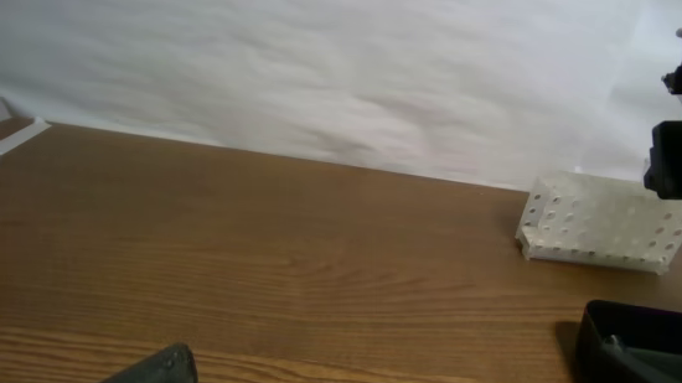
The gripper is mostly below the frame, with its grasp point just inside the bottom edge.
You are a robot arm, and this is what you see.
How far must the jaws travel forward to reach the level of the white perforated rack located at (597, 221)?
=> 35.4 centimeters
In which direction and by how much should the end effector translate sideways to align with the white perforated rack located at (597, 221)?
=> Right: 21.6 centimeters
